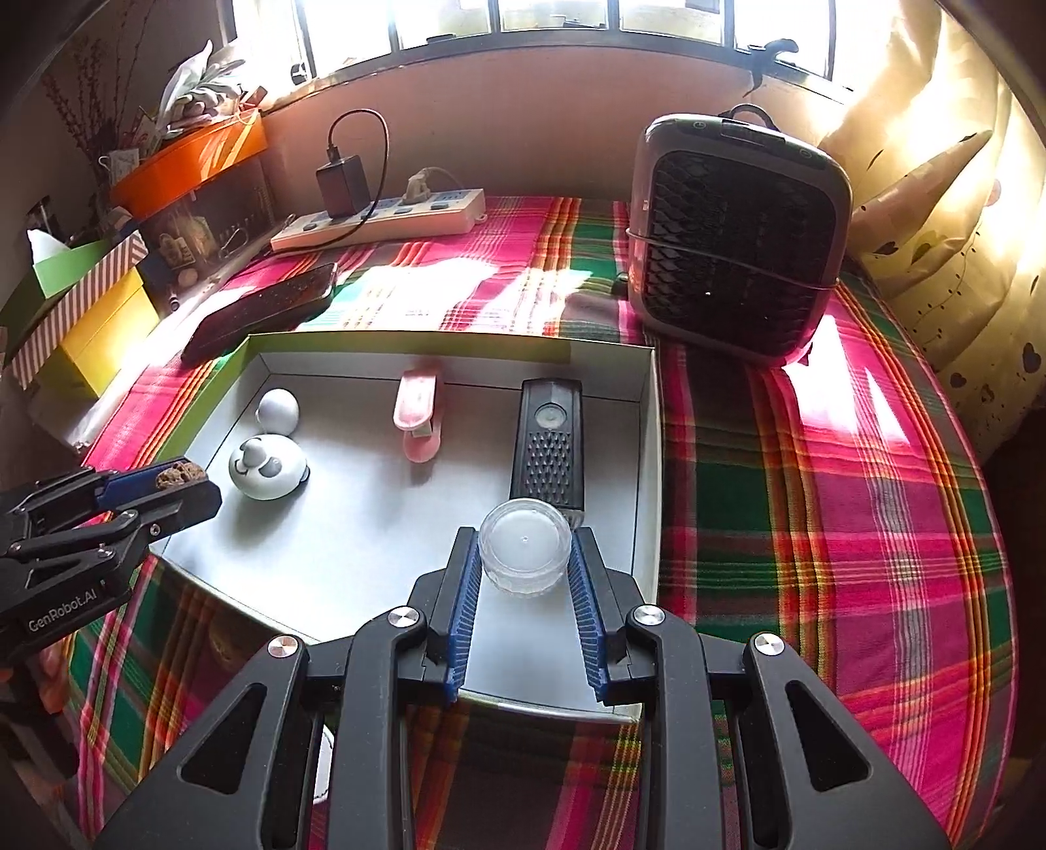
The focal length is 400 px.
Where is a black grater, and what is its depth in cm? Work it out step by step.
Pixel: (550, 450)
Opposite edges: (514, 453), (583, 453)
Apparent span = 583 - 514 = 69 px
True span ~ 2.7 cm
Distance from the camera = focal length * true span / apparent span = 400 * 2.7 / 69 = 15.7 cm
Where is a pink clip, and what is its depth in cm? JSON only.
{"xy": [419, 417], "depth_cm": 16.6}
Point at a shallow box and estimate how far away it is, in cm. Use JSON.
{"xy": [314, 561], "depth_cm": 15.3}
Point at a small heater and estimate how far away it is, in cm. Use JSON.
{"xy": [739, 210], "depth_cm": 14.6}
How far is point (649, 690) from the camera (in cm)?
6.3
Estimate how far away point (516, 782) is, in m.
0.10
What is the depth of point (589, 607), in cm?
8.4
